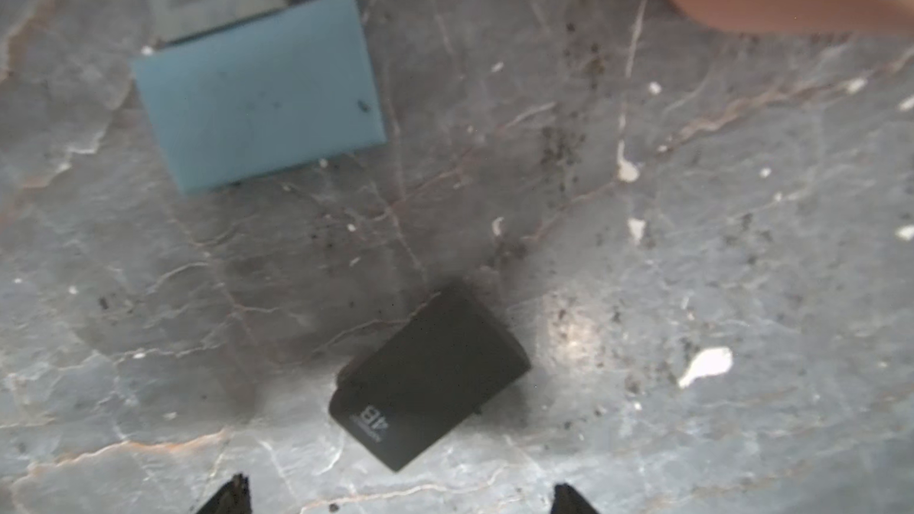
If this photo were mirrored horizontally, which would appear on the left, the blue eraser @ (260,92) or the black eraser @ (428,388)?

the black eraser

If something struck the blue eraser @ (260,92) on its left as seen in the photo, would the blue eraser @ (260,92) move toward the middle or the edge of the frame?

the middle

